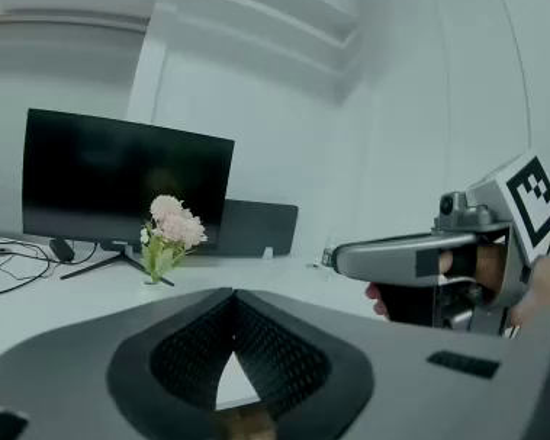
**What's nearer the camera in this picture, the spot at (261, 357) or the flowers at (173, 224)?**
the spot at (261, 357)

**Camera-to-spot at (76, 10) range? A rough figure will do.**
45 centimetres

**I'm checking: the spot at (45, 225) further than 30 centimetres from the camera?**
yes

